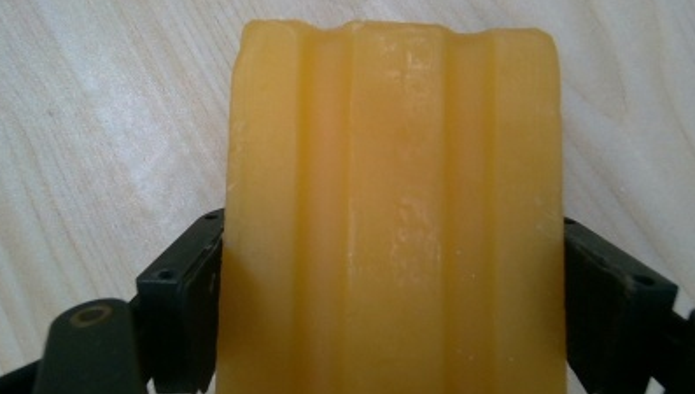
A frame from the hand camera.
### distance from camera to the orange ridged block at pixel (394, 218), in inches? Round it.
3 in

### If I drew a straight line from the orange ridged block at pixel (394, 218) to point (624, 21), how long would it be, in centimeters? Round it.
11 cm

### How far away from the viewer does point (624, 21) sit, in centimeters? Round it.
12 cm

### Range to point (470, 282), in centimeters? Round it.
7 cm

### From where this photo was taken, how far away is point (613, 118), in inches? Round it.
5 in

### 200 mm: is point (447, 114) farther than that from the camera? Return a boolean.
false

